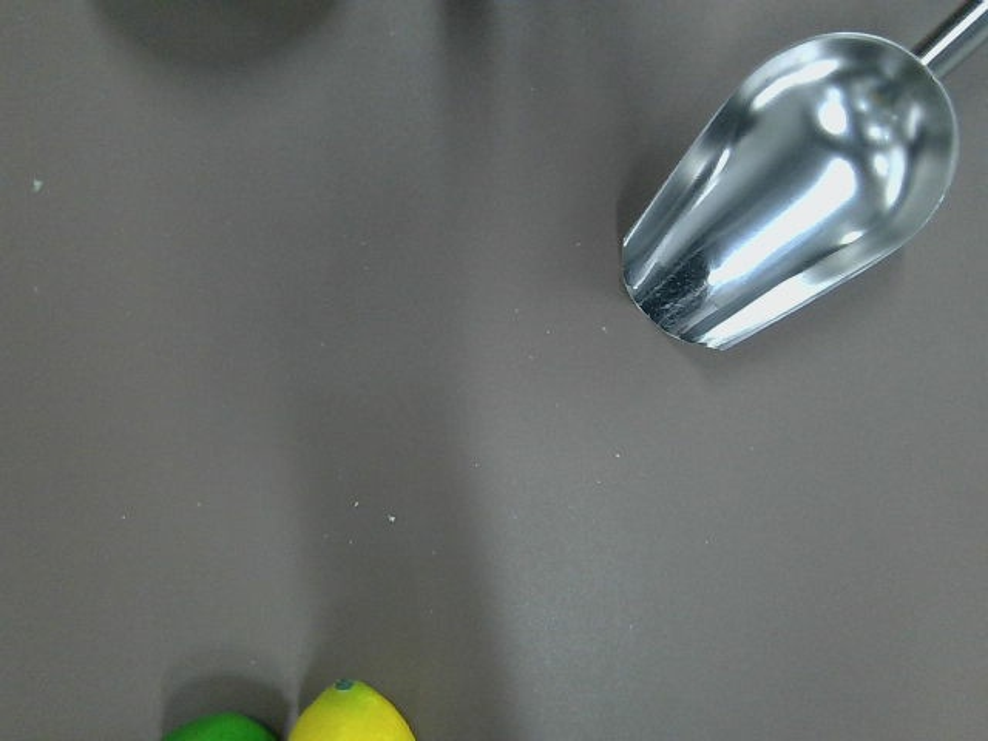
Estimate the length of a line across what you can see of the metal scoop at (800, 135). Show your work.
True span ≈ 10.0 cm
Endpoints: (760, 67), (876, 261)
Span in pixels = √((876 − 760)² + (261 − 67)²) = 226 px
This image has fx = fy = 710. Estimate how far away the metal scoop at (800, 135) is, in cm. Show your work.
Depth = focal length × true span / span in pixels = 710 × 10.0 / 226 = 31.4 cm
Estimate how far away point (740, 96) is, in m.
0.311
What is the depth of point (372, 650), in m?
0.367
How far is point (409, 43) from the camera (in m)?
0.343
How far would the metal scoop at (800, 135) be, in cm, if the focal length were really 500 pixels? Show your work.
Depth = focal length × true span / span in pixels = 500 × 10.0 / 226 = 22.1 cm
